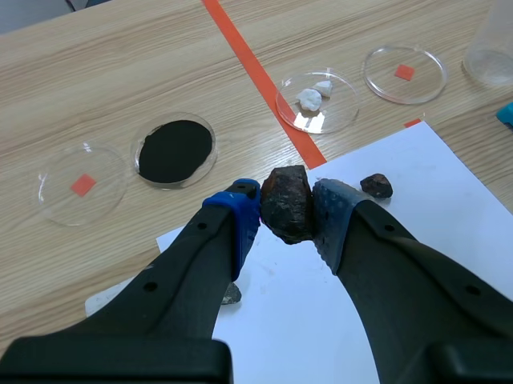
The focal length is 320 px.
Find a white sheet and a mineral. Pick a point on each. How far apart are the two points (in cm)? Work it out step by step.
White sheet: at (461, 220), depth ~ 28.2 cm
Mineral: at (286, 200), depth ~ 14.1 cm
Offset across the image ~ 17.1 cm
Depth offset = 28.2 - 14.1 = 14.1 cm
Straight-line distance = sqrt(offset across the image**2 + depth offset**2) = sqrt(17.1**2 + 14.1**2) = 22.2 cm
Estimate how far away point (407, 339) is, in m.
0.09
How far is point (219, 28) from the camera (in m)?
0.42
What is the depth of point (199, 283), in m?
0.09
